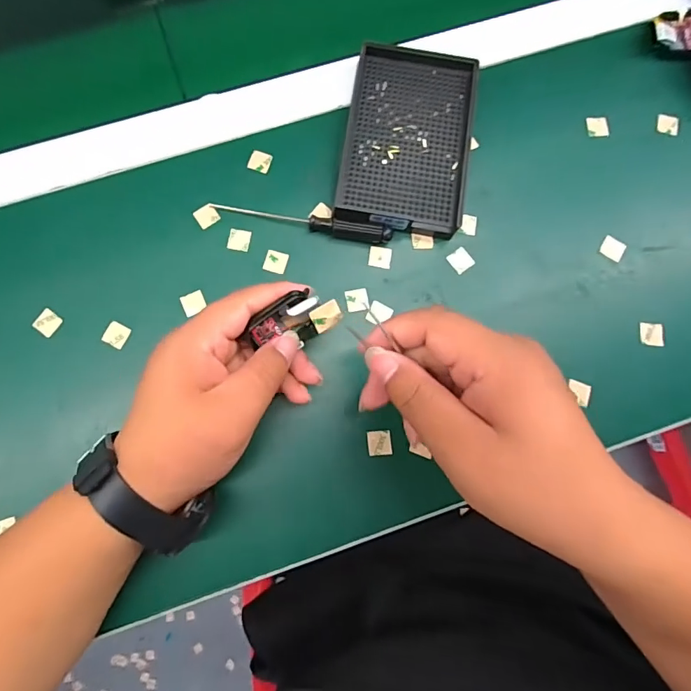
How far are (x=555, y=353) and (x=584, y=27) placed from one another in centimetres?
27.0

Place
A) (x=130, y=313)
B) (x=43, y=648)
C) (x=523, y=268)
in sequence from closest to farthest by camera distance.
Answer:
(x=43, y=648)
(x=130, y=313)
(x=523, y=268)

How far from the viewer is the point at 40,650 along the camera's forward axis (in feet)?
0.751

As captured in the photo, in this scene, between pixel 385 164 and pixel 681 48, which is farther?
pixel 681 48

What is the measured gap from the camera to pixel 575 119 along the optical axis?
1.202ft

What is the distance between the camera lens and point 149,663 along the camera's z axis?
3.066 feet

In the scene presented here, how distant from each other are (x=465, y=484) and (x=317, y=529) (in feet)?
0.485

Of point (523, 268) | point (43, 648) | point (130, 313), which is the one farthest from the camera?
point (523, 268)

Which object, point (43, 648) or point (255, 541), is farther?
point (255, 541)

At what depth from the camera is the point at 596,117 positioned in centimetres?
36.1

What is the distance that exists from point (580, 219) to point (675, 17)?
0.642ft

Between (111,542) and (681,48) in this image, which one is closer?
(111,542)

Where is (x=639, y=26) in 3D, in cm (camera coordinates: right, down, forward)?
(23.6, -26.0, 36.7)

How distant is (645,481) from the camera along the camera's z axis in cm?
104.9

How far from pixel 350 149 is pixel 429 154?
5.9cm

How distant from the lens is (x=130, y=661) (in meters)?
0.929

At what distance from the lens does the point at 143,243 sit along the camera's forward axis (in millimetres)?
313

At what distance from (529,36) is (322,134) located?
191 millimetres

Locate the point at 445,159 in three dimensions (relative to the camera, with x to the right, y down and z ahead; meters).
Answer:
(0.073, -0.139, 0.330)

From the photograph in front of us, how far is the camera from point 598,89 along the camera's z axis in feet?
1.208

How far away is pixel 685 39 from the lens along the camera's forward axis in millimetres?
370

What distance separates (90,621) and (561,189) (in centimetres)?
41.8

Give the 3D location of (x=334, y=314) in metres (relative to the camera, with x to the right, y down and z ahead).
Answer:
(-0.007, -0.018, 0.232)
